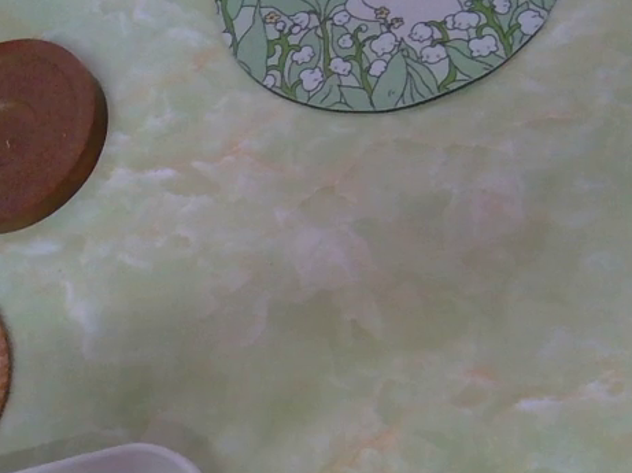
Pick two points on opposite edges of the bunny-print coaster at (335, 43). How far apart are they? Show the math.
True span ≈ 14.7 cm
Edges: (229, 43), (524, 43)
Apparent span = 524 - 229 = 295 px
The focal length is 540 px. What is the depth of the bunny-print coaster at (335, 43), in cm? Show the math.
Depth = focal length * true span / apparent span = 540 * 14.7 / 295 = 26.9 cm
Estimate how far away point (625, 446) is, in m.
0.198
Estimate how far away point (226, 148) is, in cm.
26.0
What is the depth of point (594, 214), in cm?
22.2
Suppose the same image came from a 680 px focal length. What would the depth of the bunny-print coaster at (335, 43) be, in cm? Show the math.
Depth = focal length * true span / apparent span = 680 * 14.7 / 295 = 33.9 cm
